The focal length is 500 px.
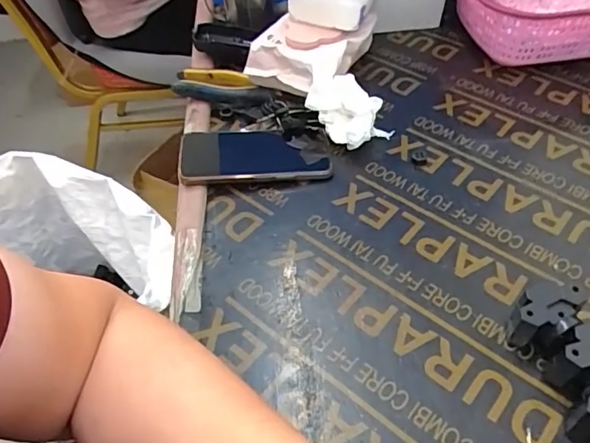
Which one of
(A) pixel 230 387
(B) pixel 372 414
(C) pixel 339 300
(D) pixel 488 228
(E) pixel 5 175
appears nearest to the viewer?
(A) pixel 230 387

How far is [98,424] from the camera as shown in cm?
32.3

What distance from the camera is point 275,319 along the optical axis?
43.6cm

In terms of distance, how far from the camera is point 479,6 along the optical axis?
25.17 inches

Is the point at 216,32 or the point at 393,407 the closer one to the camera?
the point at 393,407

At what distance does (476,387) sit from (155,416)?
9.47 inches

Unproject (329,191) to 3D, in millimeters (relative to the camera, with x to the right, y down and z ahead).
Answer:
(36, -32, 536)

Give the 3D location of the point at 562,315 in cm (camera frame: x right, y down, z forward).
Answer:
(20.3, 7.1, 39.1)

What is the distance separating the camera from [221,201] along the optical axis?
52.3 centimetres

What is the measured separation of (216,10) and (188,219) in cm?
40.8

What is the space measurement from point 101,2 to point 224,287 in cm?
84.9

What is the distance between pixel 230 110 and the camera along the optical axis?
1.981 feet

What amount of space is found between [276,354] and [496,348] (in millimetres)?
178

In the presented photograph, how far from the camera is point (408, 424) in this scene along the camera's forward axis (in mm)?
377

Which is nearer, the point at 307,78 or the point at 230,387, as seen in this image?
the point at 230,387

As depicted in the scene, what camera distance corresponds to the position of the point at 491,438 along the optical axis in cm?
36.8

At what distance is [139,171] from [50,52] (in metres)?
0.351

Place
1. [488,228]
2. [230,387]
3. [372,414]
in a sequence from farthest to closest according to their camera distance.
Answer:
[488,228] > [372,414] > [230,387]

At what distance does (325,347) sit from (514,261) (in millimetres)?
195

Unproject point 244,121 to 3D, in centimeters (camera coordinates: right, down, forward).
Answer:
(-6.1, -12.0, 59.7)

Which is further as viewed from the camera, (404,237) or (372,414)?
(404,237)

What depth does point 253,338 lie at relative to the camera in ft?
1.391

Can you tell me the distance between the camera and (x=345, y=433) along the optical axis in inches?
14.71
